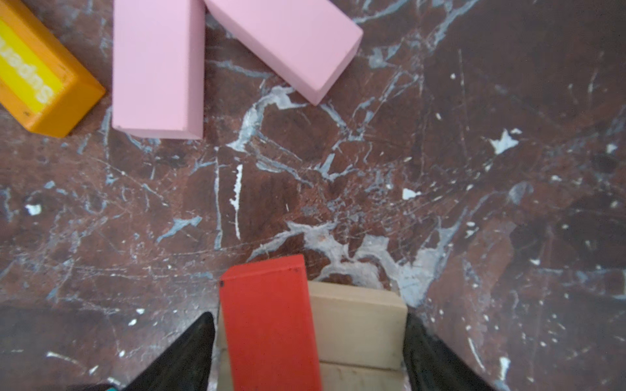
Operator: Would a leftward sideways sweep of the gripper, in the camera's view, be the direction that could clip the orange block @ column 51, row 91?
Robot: Yes
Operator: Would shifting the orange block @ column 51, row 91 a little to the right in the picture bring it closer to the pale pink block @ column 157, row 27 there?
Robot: Yes
